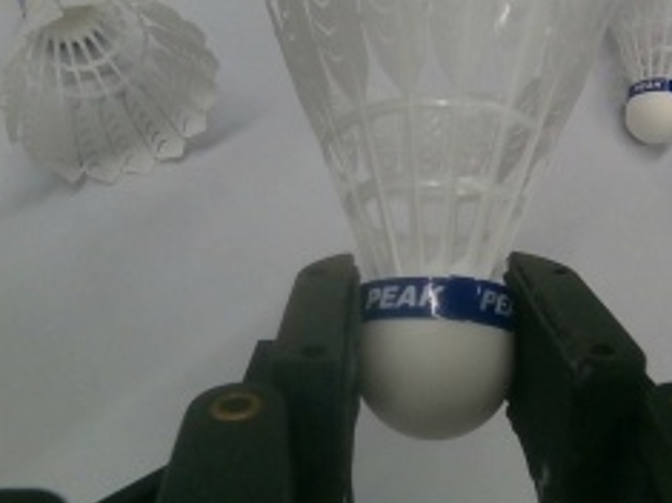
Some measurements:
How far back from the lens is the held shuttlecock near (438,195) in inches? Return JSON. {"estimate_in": 3.0}
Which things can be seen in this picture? Three white shuttlecocks, a pair of dark gripper jaws and a plain pale surface are in view.
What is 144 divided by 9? 16
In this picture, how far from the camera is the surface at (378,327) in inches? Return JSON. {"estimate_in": 3.2}
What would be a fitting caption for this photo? A dark gripper holds a white shuttlecock while two others lie on a pale surface.
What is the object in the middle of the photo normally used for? It is hit back and forth over a net with rackets in badminton.
